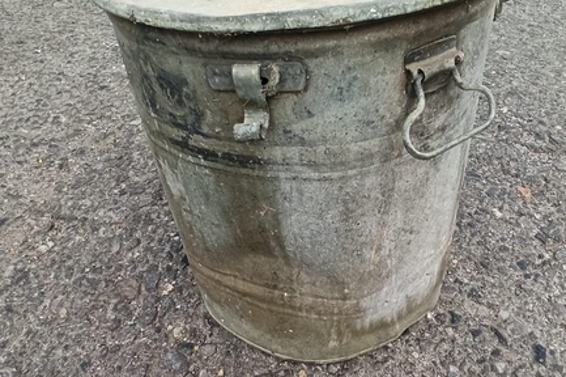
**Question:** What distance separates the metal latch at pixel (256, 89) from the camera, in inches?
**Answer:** The metal latch at pixel (256, 89) sits about 30.3 in away.

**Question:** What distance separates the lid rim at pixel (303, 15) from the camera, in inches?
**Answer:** The lid rim at pixel (303, 15) sits about 28.4 in away.

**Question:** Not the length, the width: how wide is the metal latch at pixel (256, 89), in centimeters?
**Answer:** Roughly 8.4 cm.

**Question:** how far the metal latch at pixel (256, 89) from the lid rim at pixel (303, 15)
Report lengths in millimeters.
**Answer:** Roughly 87 mm in a straight line.

